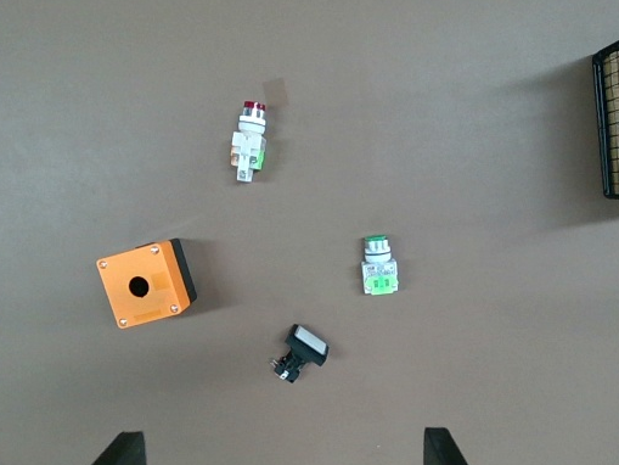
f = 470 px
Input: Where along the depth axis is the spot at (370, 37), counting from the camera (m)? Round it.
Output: 0.52
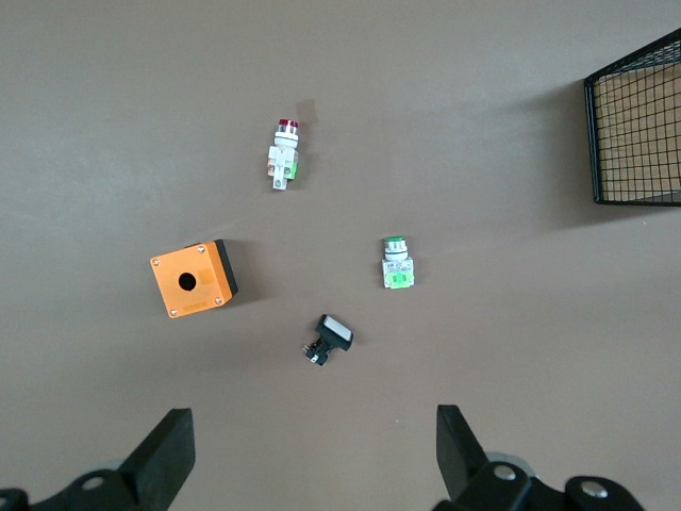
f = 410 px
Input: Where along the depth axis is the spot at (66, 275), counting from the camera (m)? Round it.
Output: 0.56
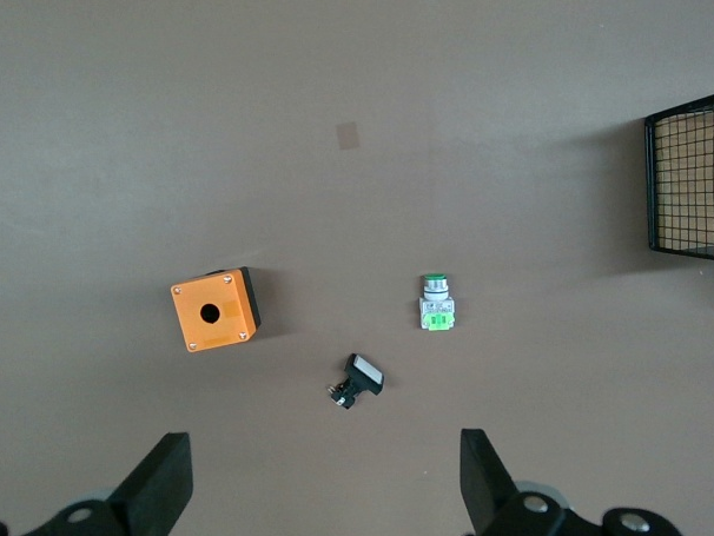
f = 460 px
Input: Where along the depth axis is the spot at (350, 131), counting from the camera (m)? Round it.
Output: 0.53
